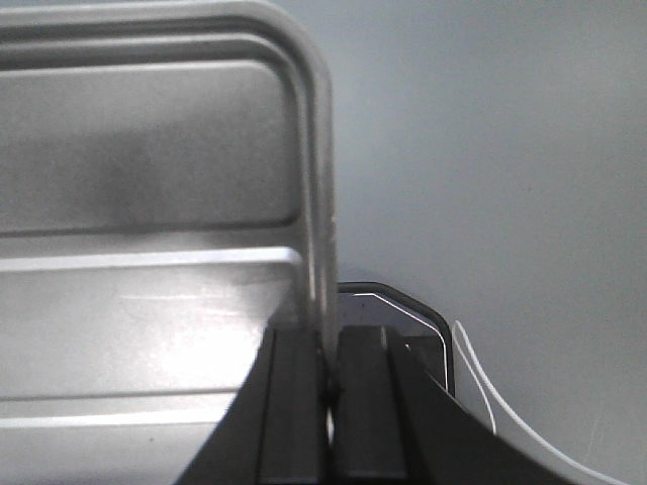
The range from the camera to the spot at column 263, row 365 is ninety-nine millimetres.
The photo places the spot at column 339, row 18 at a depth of nine hundred sixty-nine millimetres.
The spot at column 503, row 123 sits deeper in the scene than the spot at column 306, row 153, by eight hundred forty-three millimetres.
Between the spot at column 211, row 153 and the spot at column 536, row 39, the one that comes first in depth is the spot at column 211, row 153.
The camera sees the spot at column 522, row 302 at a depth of nine hundred sixty-four millimetres.
